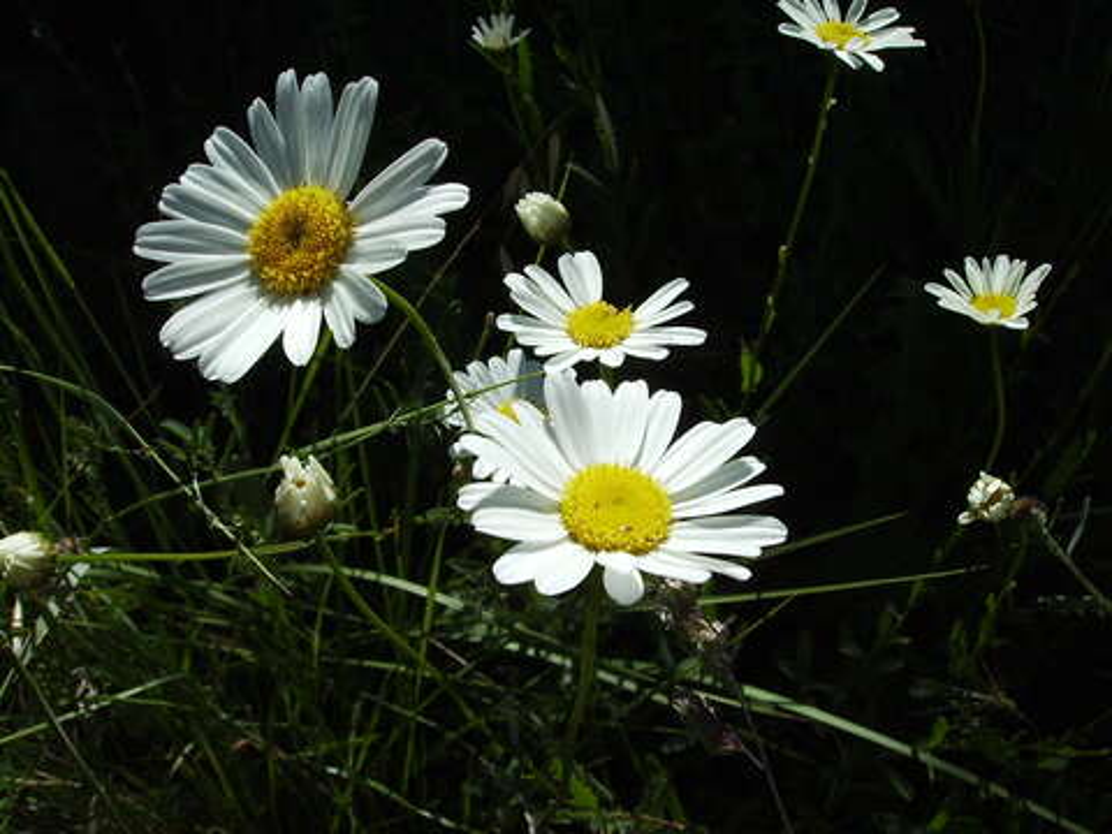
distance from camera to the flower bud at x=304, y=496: 9.8 inches.
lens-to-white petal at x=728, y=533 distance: 9.9 inches.
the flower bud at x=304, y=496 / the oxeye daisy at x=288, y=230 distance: 2.0 inches.
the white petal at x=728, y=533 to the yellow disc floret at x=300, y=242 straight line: 3.1 inches.
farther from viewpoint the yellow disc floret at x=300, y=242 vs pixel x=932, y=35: Pixel x=932, y=35.
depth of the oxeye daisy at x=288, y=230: 11.0 inches.
